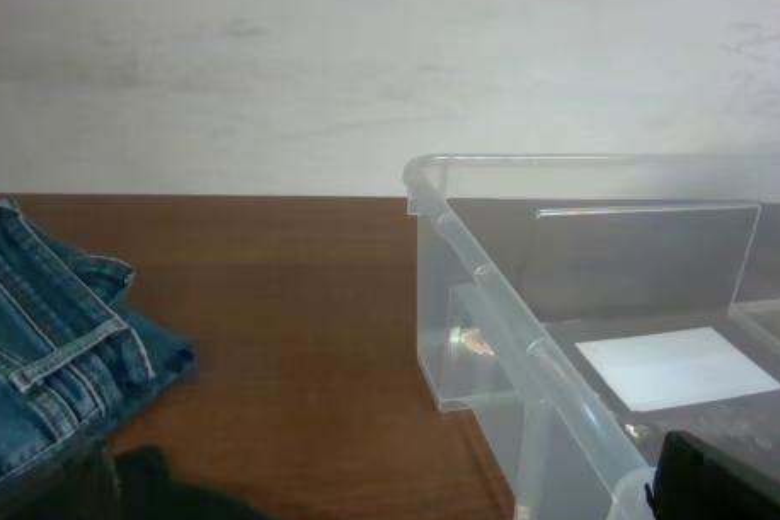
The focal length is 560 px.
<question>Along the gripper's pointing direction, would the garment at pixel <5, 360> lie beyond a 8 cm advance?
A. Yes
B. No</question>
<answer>A</answer>
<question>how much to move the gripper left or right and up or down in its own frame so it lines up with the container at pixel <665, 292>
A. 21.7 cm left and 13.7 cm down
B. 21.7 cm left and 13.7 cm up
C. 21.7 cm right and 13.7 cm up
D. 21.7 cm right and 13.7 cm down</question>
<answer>D</answer>
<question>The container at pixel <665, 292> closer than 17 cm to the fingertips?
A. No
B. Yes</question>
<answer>A</answer>
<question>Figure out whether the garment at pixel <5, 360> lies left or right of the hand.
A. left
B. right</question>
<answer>A</answer>
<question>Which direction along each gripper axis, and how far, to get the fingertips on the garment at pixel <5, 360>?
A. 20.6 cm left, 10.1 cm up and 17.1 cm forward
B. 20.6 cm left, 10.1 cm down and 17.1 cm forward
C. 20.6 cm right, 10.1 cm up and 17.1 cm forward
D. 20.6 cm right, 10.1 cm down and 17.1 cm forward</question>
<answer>B</answer>
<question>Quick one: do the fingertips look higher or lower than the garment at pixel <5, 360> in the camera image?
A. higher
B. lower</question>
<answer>B</answer>
